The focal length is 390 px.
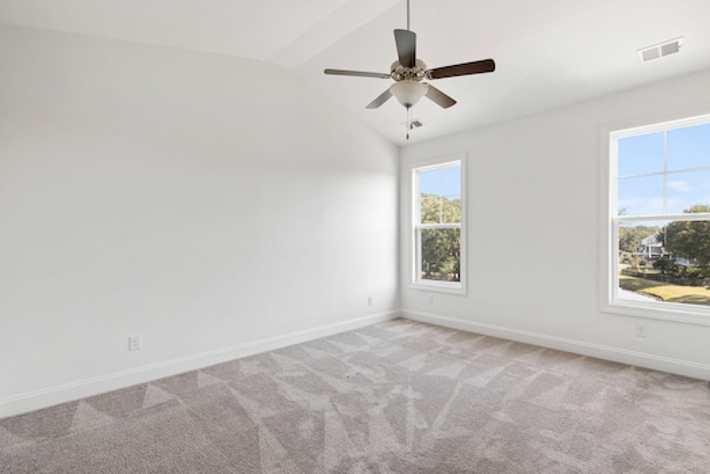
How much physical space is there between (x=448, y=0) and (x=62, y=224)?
3339 millimetres

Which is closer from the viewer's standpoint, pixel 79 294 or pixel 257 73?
pixel 79 294

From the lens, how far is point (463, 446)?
2184mm

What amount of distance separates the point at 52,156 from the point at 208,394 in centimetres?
212

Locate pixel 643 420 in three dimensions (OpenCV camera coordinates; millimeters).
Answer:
(1902, 1210, 2365)

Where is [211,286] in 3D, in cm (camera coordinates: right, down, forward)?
(-136, 48, 381)

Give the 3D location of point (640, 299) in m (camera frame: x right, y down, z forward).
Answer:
(2.70, 0.59, 3.42)

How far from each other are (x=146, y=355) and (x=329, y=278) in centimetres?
202

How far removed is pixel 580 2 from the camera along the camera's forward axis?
263cm

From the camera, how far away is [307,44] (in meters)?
3.74

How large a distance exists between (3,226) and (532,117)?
467 centimetres

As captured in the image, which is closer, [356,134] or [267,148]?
[267,148]

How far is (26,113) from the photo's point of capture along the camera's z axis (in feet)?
9.75

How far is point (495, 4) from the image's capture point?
2.85m

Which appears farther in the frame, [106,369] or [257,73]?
[257,73]

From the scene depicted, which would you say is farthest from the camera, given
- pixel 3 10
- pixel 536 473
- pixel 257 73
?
pixel 257 73

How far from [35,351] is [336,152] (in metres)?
3.34

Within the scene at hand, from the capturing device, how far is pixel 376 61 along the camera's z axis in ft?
12.2

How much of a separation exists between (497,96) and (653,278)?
2309 mm

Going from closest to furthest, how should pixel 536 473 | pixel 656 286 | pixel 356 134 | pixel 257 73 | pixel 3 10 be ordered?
pixel 536 473 → pixel 3 10 → pixel 656 286 → pixel 257 73 → pixel 356 134

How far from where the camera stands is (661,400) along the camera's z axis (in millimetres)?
2633

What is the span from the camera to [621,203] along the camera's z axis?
3520mm

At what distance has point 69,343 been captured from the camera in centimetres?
310
